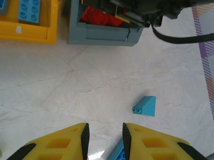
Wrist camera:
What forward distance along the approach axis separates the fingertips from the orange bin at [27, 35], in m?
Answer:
0.151 meters.
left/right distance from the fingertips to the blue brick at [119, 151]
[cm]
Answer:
Roughly 2.8 centimeters to the right for the blue brick at [119, 151].
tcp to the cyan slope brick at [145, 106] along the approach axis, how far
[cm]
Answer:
About 17.1 centimeters along the axis.
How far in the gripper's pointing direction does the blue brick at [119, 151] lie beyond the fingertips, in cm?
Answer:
Close to 10.5 centimeters.
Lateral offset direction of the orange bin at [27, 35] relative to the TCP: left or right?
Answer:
Hmm, left.
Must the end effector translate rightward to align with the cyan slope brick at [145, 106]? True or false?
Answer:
True
